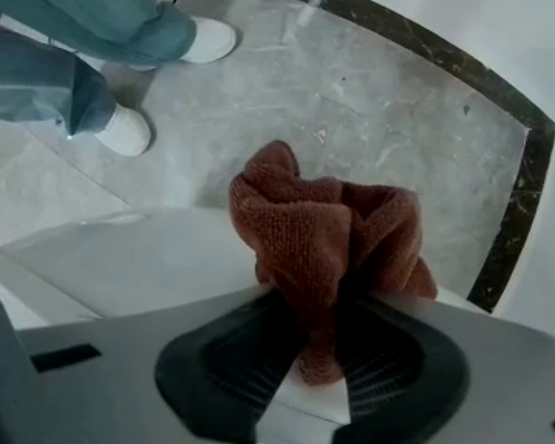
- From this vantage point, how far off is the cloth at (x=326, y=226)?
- 9.3cm
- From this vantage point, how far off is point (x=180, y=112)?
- 47.5cm
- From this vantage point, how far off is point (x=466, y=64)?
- 31.7cm
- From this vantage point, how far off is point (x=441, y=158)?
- 43.2cm
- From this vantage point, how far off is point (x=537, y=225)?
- 33.9cm
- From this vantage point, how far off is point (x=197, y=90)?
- 45.9cm
